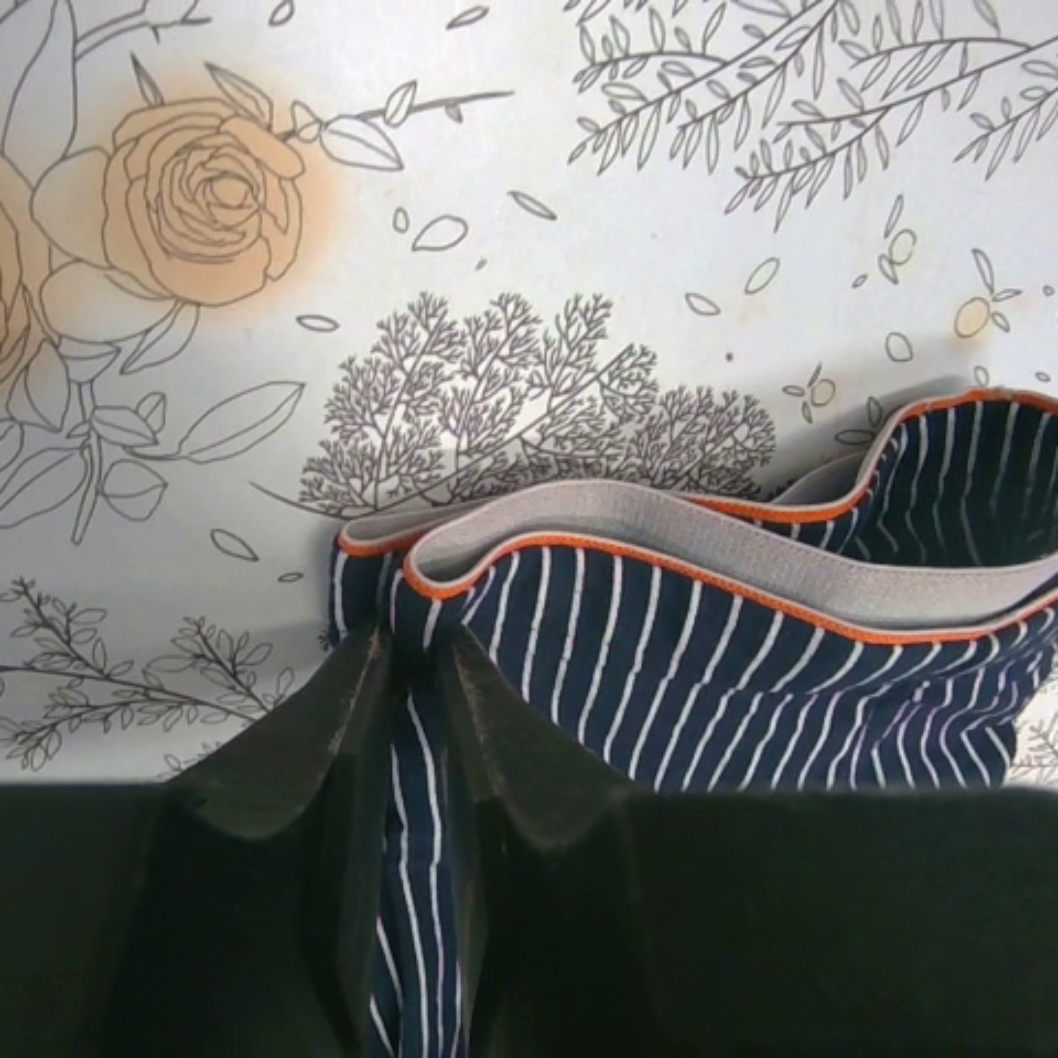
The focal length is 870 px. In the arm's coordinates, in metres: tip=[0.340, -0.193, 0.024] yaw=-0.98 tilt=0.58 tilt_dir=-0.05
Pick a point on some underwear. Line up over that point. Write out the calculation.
Underwear: at (851, 633)
Spot straight below the gripper: (413, 641)
Gap right in the image ≈ 0.076 m
Gap up in the image ≈ -0.002 m
Image right, in the arm's axes = (cos(yaw), sin(yaw)) = (cos(-0.98), sin(-0.98)) = (0.557, -0.830)
Image up, in the arm's axes = (-sin(yaw), cos(yaw)) = (0.830, 0.557)
Move = gap right * image right + gap up * image up = 0.076 * (0.557, -0.830) + (-0.002) * (0.830, 0.557) = (0.041, -0.064) m
Goal = tip + move = (0.340, -0.193) + (0.041, -0.064) = (0.381, -0.257) m
Length of the move = sqrt(0.041^2 + (-0.064)^2) = 0.076 m
Lined up already (within 0.02 m)? 0.076 >= 0.02, so no
